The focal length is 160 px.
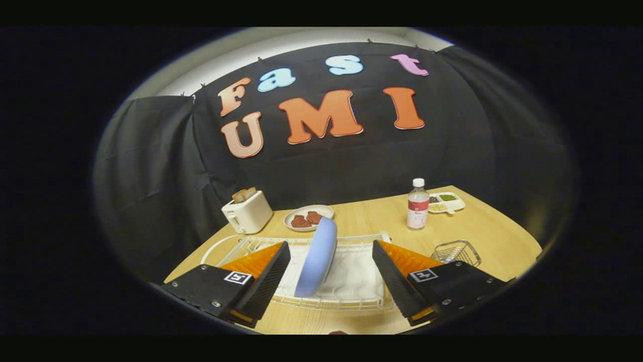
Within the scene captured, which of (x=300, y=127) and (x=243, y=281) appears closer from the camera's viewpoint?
(x=243, y=281)

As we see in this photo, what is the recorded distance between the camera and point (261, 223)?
0.60 metres

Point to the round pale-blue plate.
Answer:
[317,259]

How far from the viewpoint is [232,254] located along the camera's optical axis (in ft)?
1.19

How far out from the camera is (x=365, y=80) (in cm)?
54.0

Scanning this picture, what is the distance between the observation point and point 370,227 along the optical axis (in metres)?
0.50

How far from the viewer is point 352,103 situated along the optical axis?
0.58 meters

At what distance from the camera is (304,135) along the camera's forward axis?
661mm

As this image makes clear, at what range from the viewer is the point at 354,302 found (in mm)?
219

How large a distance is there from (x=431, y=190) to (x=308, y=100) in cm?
70.0

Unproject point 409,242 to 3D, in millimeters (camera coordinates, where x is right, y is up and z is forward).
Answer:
(223, -164, 370)

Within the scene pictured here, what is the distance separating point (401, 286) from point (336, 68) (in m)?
0.80

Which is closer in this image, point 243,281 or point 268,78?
point 243,281

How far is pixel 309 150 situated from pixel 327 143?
0.09 metres

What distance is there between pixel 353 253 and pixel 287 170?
51.3 centimetres

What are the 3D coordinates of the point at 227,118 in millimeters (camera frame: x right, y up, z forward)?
(-505, 408, 673)

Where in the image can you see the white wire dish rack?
[351, 301]

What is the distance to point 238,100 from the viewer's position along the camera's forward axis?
63.0 centimetres

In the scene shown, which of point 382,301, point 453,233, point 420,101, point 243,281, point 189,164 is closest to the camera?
point 243,281
